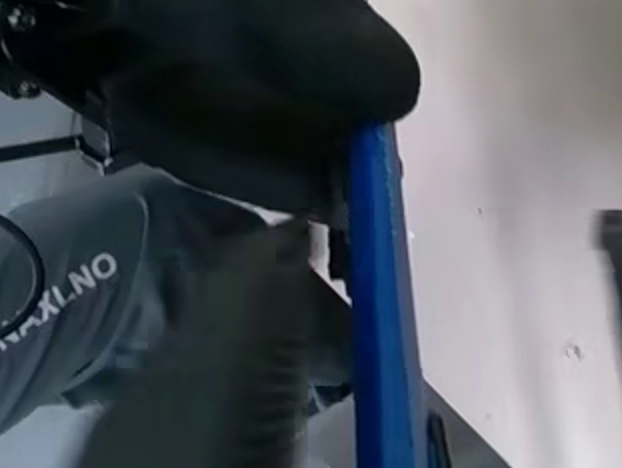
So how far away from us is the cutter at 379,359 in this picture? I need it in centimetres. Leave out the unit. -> 9.4
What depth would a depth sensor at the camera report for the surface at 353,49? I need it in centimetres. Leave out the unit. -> 11.2
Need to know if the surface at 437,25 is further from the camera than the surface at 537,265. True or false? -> true
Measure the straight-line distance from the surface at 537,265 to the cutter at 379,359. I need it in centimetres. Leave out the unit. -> 8.6
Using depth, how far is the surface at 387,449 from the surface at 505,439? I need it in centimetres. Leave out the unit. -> 10.0
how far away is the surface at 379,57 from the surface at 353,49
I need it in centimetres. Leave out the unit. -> 0.4
